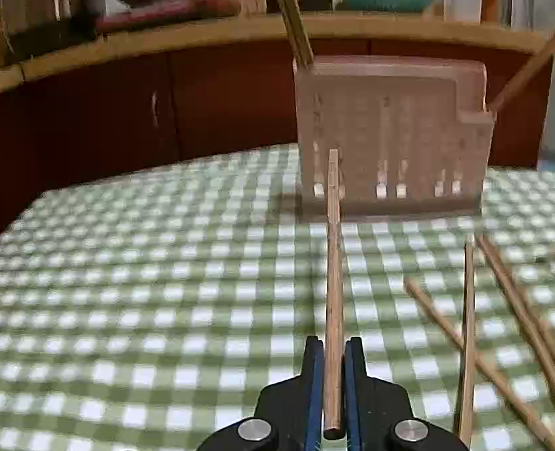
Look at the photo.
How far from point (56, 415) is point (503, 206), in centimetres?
approx. 45.1 centimetres

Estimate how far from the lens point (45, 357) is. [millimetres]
approx. 256 millimetres

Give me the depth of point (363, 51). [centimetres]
approx. 66.9 centimetres

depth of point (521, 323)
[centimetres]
approx. 24.3 centimetres

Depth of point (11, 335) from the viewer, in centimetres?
approx. 27.8 centimetres

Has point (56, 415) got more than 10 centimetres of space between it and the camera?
yes

